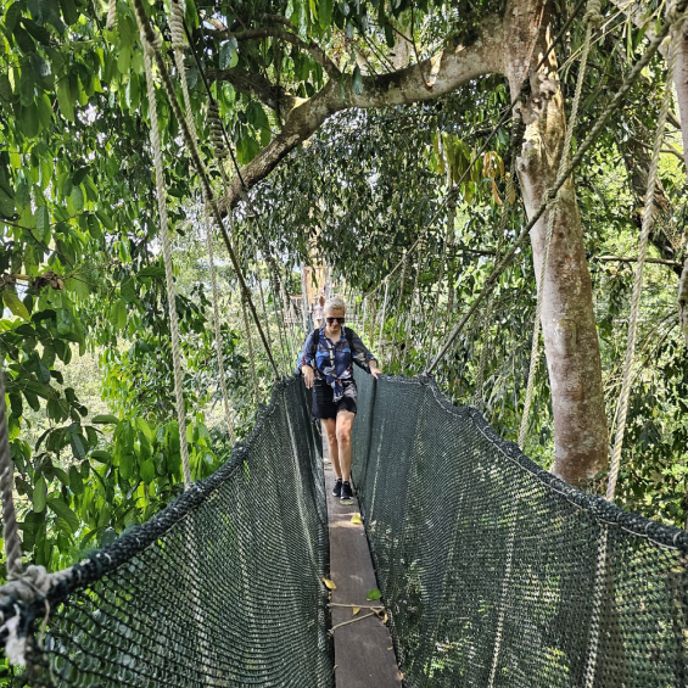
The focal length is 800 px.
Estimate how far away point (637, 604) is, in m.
2.444
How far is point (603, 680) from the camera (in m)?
2.557
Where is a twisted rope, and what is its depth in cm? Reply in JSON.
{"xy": [642, 267], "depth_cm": 292.1}
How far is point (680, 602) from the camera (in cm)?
232.9
